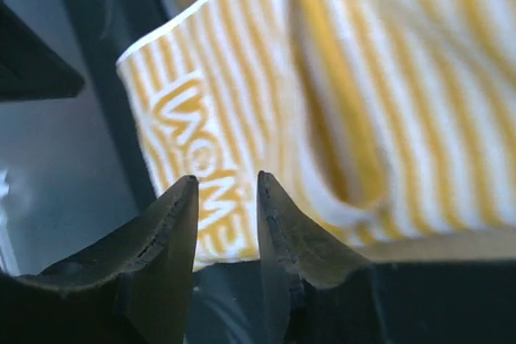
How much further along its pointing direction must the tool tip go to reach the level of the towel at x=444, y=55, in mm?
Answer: 70
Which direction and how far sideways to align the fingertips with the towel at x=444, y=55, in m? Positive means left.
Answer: -0.096
